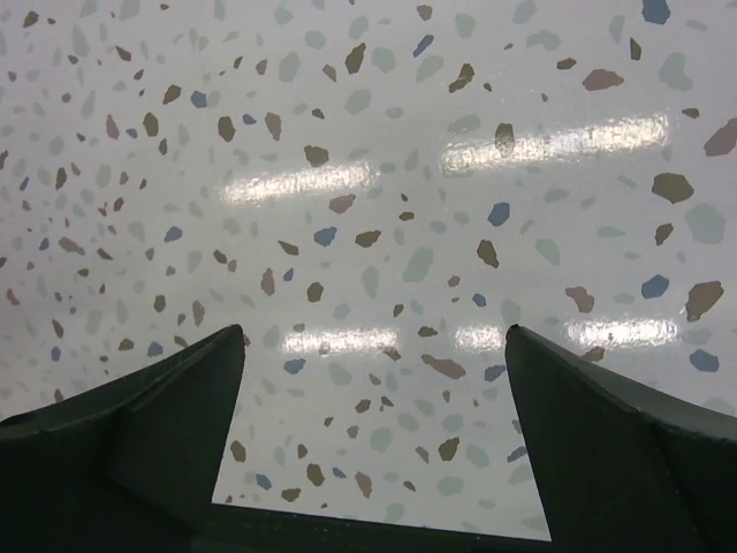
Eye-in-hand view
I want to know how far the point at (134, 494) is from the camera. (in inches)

3.3 in

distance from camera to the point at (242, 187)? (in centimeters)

34.0 cm

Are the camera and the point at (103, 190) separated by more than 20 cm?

yes

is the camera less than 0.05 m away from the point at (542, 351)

no

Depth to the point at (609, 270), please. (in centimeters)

27.1 cm

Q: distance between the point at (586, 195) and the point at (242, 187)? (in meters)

0.238 m

